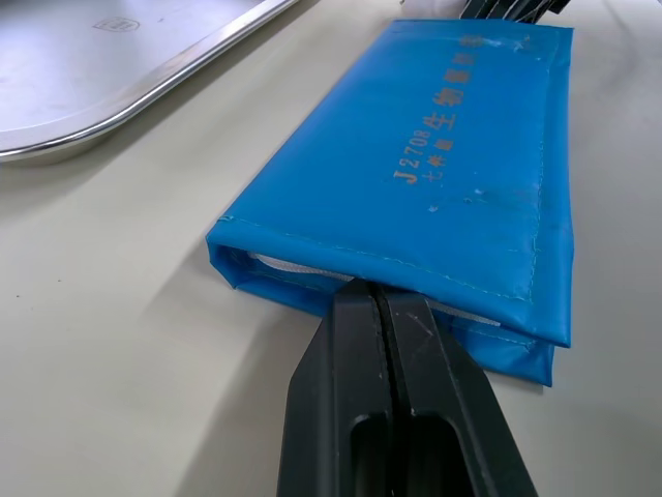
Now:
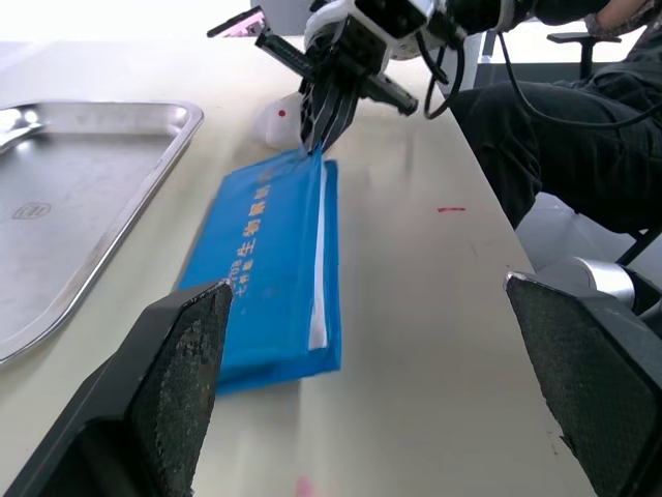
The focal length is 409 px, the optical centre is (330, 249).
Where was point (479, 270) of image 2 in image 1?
out of view
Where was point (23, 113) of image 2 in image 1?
out of view
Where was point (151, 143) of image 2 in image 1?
out of view
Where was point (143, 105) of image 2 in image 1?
out of view
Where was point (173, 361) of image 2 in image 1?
on the gripper
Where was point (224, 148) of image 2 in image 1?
[360, 13]
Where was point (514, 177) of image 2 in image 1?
out of view
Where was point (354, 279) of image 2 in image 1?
hidden
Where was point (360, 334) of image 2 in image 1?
hidden
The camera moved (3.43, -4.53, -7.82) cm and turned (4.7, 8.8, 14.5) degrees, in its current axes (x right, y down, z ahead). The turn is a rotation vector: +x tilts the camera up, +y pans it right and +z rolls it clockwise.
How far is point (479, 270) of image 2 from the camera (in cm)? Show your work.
Same point in image 1: out of view, so can't triangulate
Depth by eye ≈ 25.5 cm
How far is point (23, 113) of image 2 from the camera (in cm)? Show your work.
Same point in image 1: out of view, so can't triangulate
Depth by eye ≈ 38.4 cm
